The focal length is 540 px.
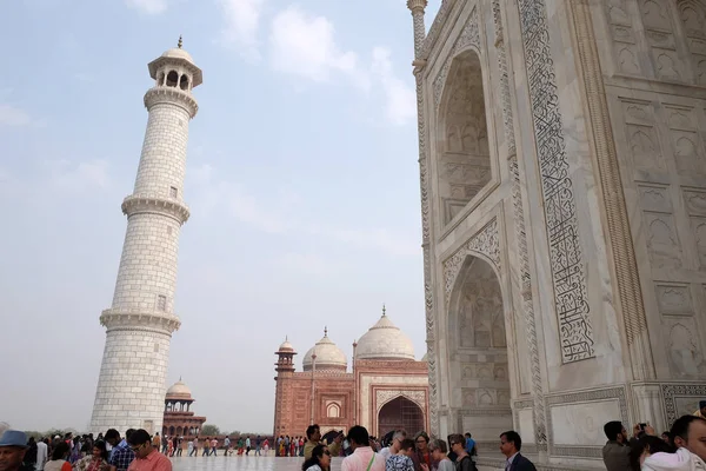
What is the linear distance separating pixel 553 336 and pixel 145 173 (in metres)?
16.4

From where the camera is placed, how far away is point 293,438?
74.4 ft

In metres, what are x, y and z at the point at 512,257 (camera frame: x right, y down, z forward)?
(2.18, 0.30, 7.45)

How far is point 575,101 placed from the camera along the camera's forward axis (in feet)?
19.5

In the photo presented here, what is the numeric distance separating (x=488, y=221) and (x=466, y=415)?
3.26 m

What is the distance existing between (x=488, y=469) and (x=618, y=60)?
5595mm

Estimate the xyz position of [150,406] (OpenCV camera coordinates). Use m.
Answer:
(-6.29, 5.31, 16.89)

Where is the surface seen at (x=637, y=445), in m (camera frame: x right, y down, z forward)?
(1.65, 1.22, 3.16)

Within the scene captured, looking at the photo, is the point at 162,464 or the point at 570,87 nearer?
the point at 162,464

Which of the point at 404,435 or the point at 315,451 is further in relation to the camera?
the point at 404,435

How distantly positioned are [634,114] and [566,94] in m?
0.74

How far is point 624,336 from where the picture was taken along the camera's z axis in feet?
16.1

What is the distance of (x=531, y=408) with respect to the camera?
21.7ft

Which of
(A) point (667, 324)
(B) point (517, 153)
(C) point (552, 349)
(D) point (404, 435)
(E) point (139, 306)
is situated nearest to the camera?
(D) point (404, 435)

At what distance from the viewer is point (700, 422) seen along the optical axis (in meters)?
2.13

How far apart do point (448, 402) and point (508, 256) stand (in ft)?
9.97

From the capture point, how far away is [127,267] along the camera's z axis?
1778 centimetres

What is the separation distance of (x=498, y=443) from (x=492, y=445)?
0.12 m

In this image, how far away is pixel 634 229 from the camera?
17.5 ft

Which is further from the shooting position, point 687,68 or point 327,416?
point 327,416

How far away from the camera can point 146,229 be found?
18203 mm

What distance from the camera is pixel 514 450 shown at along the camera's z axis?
352cm

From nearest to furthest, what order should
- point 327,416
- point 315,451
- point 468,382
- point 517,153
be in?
point 315,451, point 517,153, point 468,382, point 327,416
